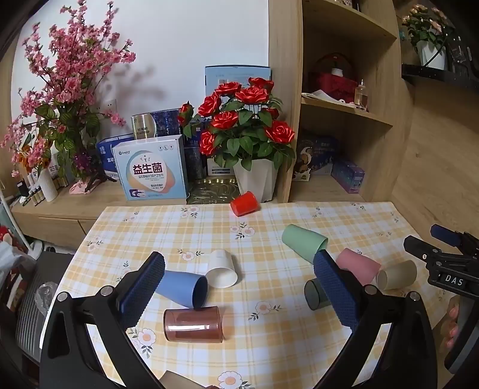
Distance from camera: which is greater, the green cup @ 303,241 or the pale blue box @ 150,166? Farther: the pale blue box
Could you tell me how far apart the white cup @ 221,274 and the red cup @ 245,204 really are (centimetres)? Close to 24.7 centimetres.
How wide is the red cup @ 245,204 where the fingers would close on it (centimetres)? Close to 7.8 centimetres.
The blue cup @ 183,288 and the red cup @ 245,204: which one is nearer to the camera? The blue cup is in front.
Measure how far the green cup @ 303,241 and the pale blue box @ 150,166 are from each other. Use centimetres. About 55.7 centimetres apart.
